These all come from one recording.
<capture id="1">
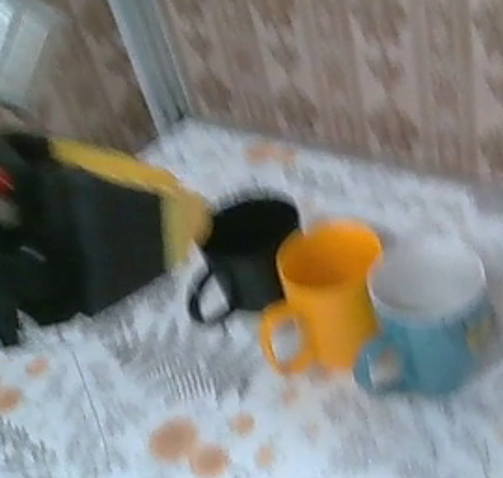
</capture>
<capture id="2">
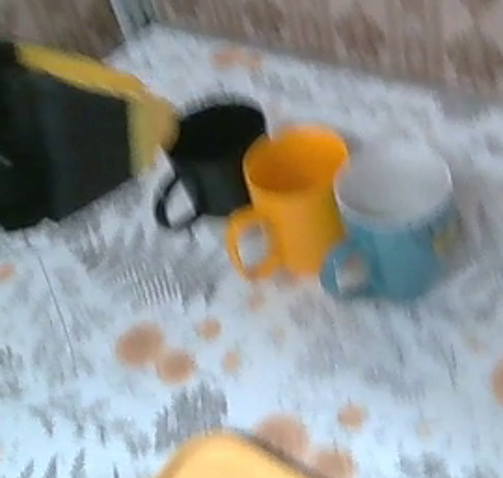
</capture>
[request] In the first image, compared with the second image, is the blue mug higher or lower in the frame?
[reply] lower
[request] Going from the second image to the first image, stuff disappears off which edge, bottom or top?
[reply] bottom
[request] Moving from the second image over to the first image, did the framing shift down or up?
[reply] up
